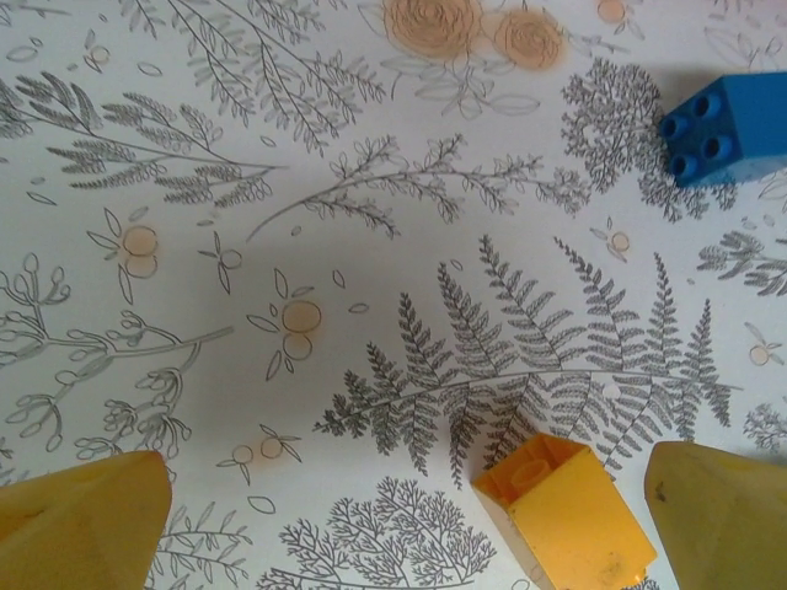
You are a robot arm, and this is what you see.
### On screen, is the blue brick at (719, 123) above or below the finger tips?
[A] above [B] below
A

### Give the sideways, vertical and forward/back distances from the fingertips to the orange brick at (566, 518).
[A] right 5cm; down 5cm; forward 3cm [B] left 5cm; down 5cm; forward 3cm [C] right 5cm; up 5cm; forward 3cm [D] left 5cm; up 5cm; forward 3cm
A

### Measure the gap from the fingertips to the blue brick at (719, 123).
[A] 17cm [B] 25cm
A

